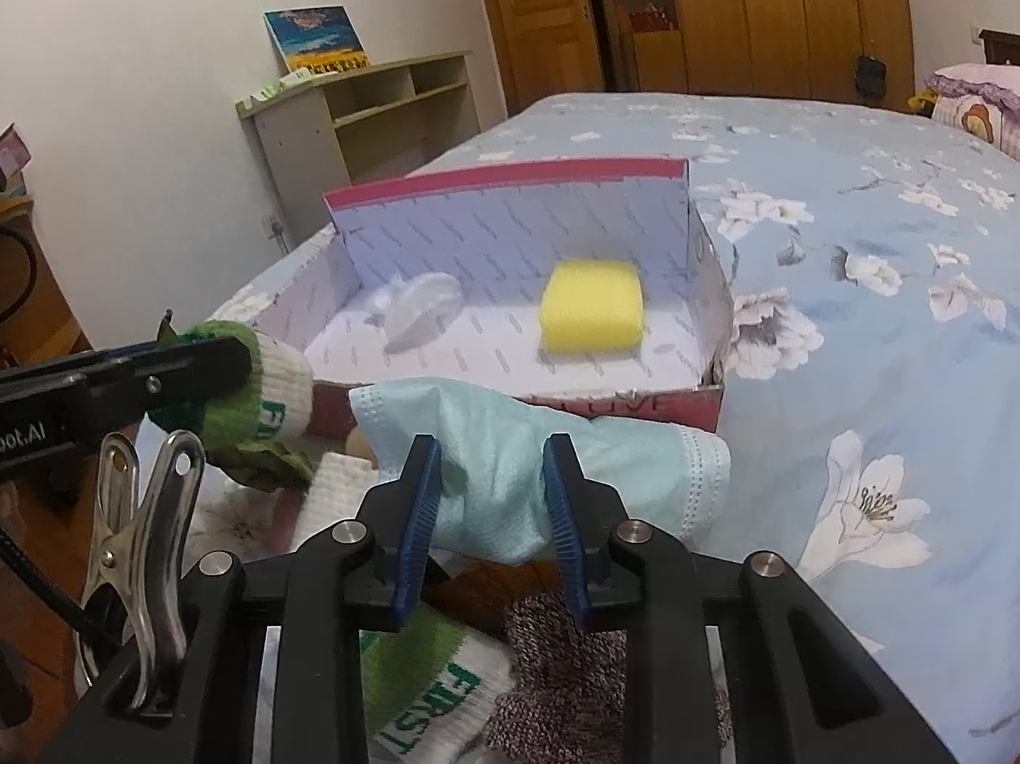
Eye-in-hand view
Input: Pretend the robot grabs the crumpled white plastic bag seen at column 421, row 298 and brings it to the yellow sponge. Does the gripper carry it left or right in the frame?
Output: right
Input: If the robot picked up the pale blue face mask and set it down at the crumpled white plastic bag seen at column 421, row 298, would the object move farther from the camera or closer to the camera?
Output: farther
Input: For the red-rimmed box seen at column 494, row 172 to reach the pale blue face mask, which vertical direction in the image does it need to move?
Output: down
